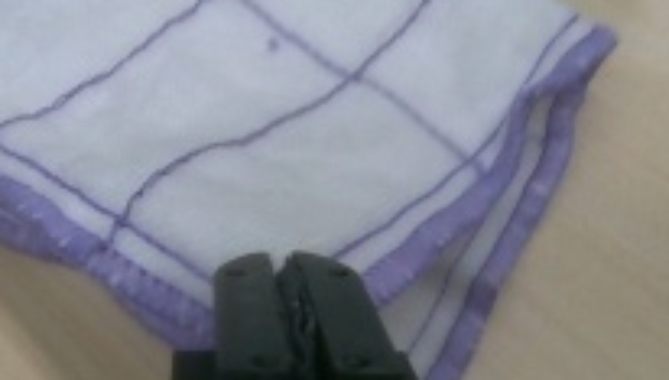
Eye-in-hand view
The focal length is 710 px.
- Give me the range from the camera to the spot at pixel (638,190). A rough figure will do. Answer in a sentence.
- The spot at pixel (638,190) has a depth from the camera of 19 cm.
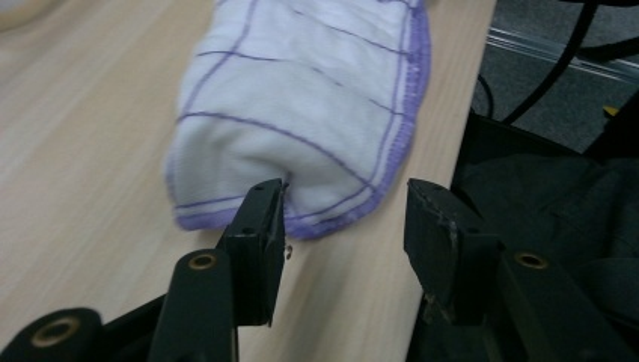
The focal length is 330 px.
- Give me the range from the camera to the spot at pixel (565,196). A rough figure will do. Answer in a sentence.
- The spot at pixel (565,196) has a depth from the camera of 27 cm.
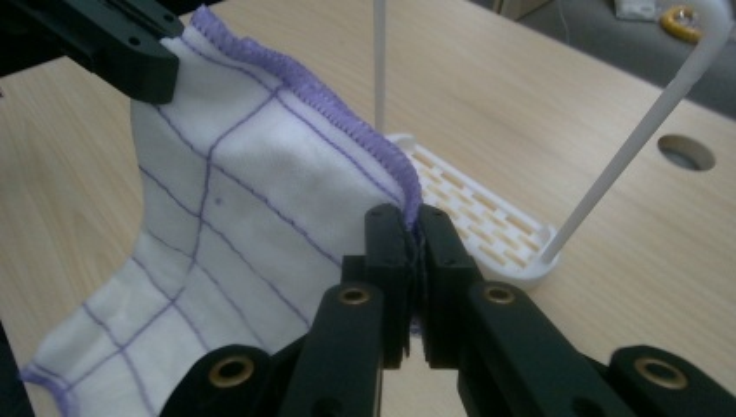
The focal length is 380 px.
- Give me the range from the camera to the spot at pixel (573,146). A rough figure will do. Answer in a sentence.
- The spot at pixel (573,146) has a depth from the camera of 35 cm.
